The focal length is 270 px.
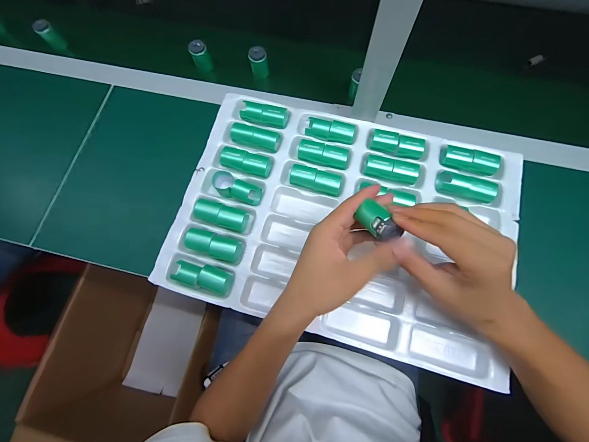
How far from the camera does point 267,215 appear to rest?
372 millimetres

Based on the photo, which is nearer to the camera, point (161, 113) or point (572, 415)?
point (572, 415)

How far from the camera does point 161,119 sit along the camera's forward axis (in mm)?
644

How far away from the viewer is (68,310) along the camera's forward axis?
69.9 centimetres

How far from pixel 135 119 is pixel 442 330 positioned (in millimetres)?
685

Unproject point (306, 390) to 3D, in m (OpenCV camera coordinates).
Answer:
(0.018, 0.246, 0.387)

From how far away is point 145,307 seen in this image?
102.2 cm

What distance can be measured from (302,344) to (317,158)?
311 mm

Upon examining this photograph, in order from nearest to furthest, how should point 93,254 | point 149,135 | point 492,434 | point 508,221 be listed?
1. point 508,221
2. point 93,254
3. point 149,135
4. point 492,434

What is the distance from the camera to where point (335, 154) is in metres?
0.383

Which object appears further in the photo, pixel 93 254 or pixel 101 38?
pixel 101 38

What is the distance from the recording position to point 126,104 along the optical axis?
21.57 inches

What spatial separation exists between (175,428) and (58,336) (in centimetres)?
60.2

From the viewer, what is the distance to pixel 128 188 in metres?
0.590

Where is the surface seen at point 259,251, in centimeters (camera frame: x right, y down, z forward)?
(-4.9, 4.2, 37.3)

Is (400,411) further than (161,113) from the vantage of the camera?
No

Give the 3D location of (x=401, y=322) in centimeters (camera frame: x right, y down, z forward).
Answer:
(13.2, 12.5, 32.9)

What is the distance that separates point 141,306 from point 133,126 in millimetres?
709

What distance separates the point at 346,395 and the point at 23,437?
0.829 metres

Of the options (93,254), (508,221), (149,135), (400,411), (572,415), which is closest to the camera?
(572,415)

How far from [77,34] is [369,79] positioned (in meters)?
0.679

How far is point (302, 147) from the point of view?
0.386 meters

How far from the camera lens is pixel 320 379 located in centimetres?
39.9
